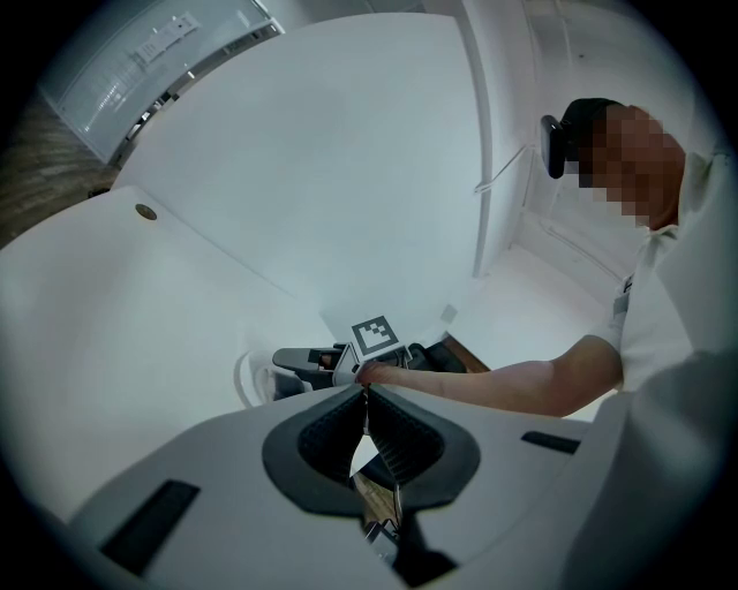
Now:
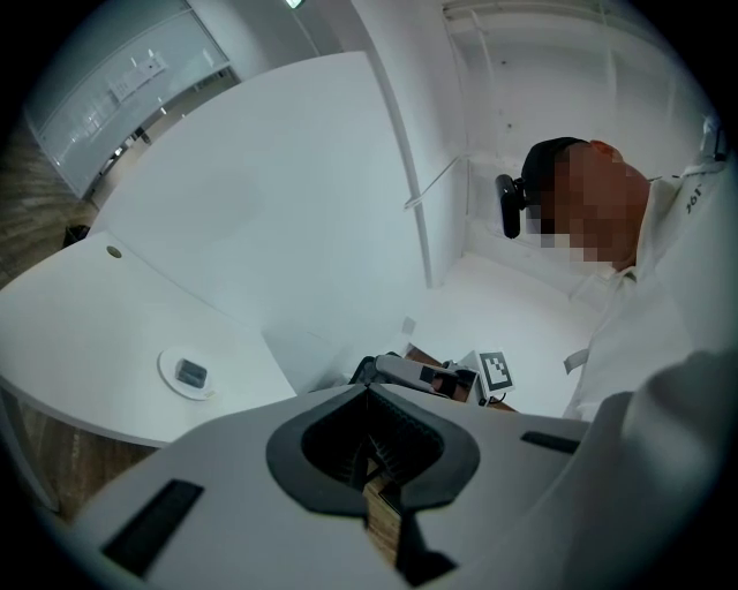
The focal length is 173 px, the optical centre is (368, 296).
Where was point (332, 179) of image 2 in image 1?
[418, 149]
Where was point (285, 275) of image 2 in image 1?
[355, 253]
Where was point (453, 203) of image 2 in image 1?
[514, 193]
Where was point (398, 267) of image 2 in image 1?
[454, 254]
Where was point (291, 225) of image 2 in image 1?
[371, 196]
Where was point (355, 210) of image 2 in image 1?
[433, 188]
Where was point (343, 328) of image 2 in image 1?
[393, 312]
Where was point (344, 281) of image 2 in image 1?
[406, 264]
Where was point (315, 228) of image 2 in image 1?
[393, 203]
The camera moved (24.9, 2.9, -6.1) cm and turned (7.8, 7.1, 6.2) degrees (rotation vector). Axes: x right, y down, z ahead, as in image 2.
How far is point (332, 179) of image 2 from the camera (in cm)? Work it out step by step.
In image 1: (418, 149)
Lens distortion: too large to triangulate
Depth by eye: about 76.9 cm
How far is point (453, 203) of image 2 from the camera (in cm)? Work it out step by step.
In image 1: (514, 193)
Lens distortion: too large to triangulate
Depth by eye: about 165.1 cm
